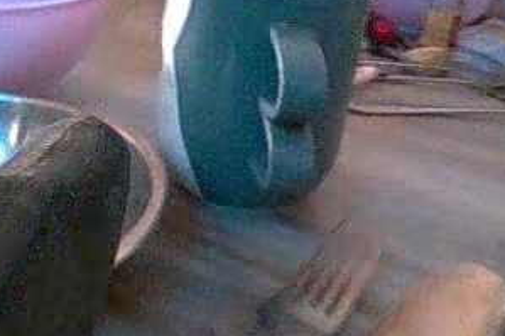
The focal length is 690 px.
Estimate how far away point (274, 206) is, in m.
0.264
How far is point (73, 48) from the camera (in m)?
0.293
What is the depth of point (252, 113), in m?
0.237
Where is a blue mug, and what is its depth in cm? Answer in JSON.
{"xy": [260, 27], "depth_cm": 22.8}
